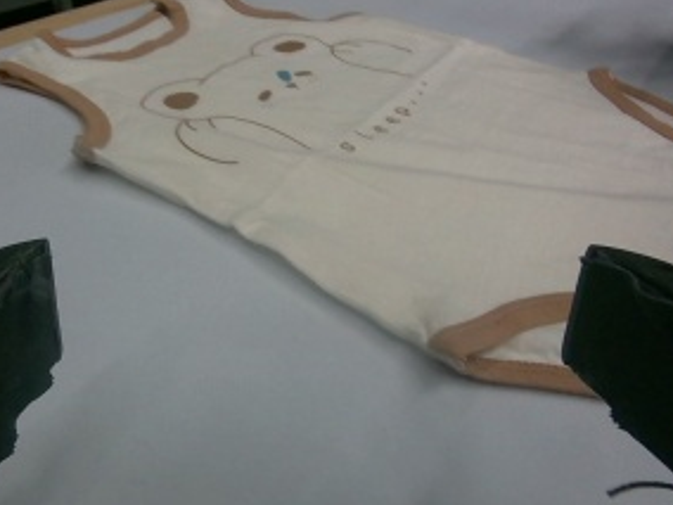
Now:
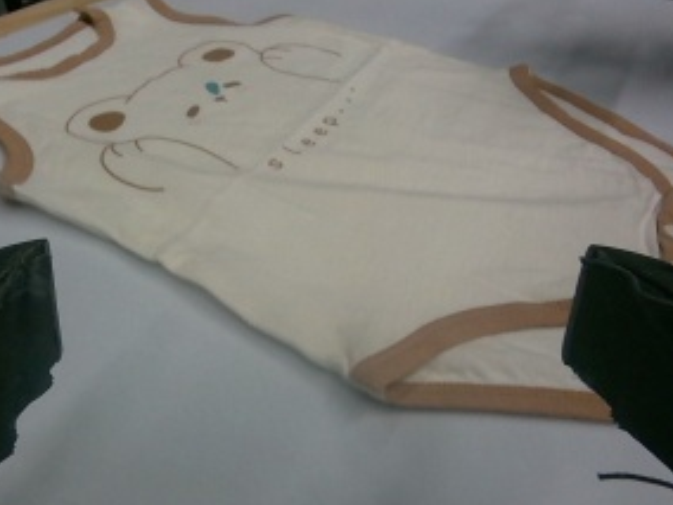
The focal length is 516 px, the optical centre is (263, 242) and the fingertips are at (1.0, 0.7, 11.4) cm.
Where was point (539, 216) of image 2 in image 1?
[623, 210]
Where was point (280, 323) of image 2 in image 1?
[356, 292]
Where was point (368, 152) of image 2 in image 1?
[442, 141]
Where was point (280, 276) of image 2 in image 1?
[355, 248]
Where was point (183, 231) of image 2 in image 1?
[256, 201]
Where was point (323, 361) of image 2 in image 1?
[400, 331]
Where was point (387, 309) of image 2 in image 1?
[464, 286]
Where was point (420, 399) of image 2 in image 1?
[501, 375]
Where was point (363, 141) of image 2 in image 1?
[437, 130]
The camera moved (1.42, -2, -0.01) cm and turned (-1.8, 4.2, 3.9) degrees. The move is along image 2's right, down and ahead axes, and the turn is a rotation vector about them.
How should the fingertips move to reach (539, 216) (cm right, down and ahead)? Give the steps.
Match in image 1: (623, 210)
Lens distortion: small
Without the rotation = (623, 210) rotated by (1.8, -4.2, -3.9) degrees = (567, 173)
Parallax in y = 173 − 216 = -43 px
Pixels from centre = 173 − 242 = -69 px
Depth = (focal length × move down − pixels from centre × move ahead) ÷ parallax = (516 × (-2) − (-69) × (-0.01)) ÷ (-43) = (-1032 − 0.69) ÷ (-43) = -1032.69 ÷ (-43) = 24.0 cm
Right of the camera = (x − centre x) × depth ÷ focal length = (539 − 263) × 24.0 ÷ 516 = 12.8 cm
Down from the camera = (y − centre y) × depth ÷ focal length = (216 − 242) × 24.0 ÷ 516 = -1.2 cm
Offset = (right, down, depth) − fingertips = (12.8, -1.2, 24.0) − (1.0, 0.7, 11.4) = (11.8, -1.9, 12.6) cm
Between the fingers? no
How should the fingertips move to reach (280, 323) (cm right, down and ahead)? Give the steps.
Match in image 1: (356, 292)
Lens distortion: small
Without the rotation = (356, 292) rotated by (1.8, -4.2, -3.9) degrees = (320, 270)
Parallax in y = 270 − 323 = -53 px
Pixels from centre = 270 − 242 = 28 px
Depth = (focal length × move down − pixels from centre × move ahead) ÷ parallax = (516 × (-2) − 28 × (-0.01)) ÷ (-53) = (-1032 − (-0.28)) ÷ (-53) = -1031.72 ÷ (-53) = 19.5 cm
Right of the camera = (x − centre x) × depth ÷ focal length = (280 − 263) × 19.5 ÷ 516 = 0.6 cm
Down from the camera = (y − centre y) × depth ÷ focal length = (323 − 242) × 19.5 ÷ 516 = 3.1 cm
Offset = (right, down, depth) − fingertips = (0.6, 3.1, 19.5) − (1.0, 0.7, 11.4) = (-0.4, 2.4, 8.1) cm
Between the fingers? no
